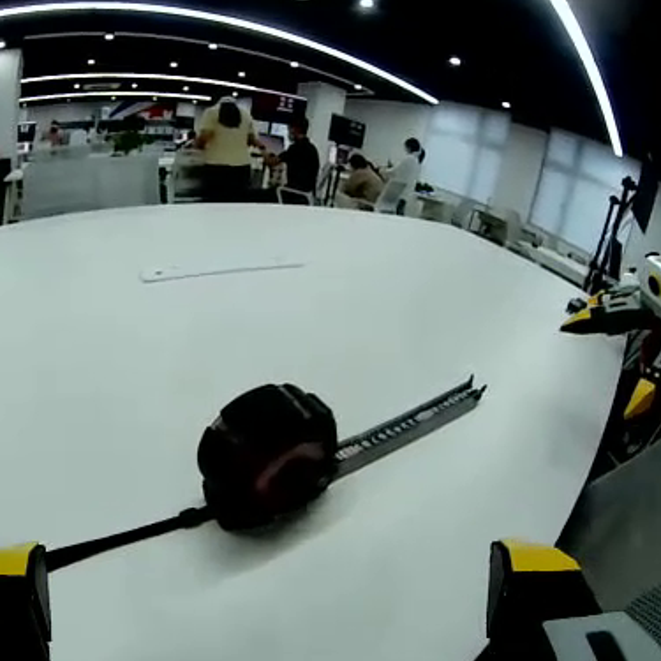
Would a ruler show the case as wider than 8 inches?
no
Quick one: depth of the case in inches?
7.7
